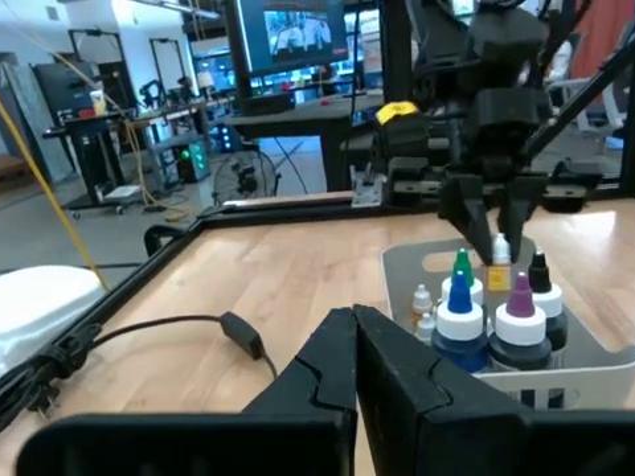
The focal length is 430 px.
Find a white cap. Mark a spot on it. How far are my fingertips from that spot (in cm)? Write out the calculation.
Where the fingertips would meet: at (348, 317), depth ~ 11.0 cm
White cap: at (459, 325), depth ~ 26.0 cm
Ahead = object depth - fingertip depth = 26.0 - 11.0 = 15.0 cm
Right of the fingertips ~ 8.2 cm
Down from the fingertips ~ 3.2 cm
Straight-line distance = sqrt(ahead**2 + right**2 + down**2) = sqrt(15.0**2 + 8.2**2 + 3.2**2) = 17.4 cm
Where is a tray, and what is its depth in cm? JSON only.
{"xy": [598, 376], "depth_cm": 23.0}
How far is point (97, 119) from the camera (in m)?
3.734
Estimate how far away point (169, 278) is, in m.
0.624
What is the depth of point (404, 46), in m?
0.635
